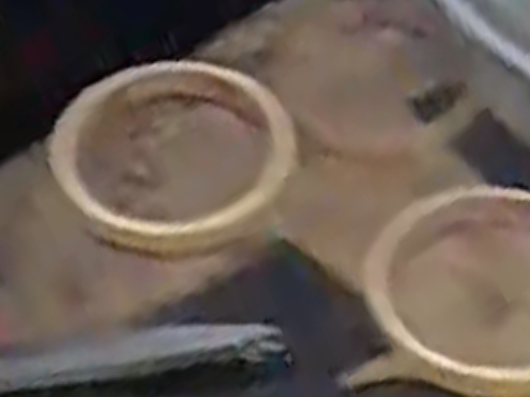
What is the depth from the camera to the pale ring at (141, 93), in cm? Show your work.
Edges: (46, 157), (297, 157)
Physical span across the view ≈ 9.6 cm
Span in pixels = 297 - 46 = 251 px
Focal length ≈ 1430 px
Distance = focal length × physical span / span in pixels = 1430 × 9.6 / 251 = 54.7 cm
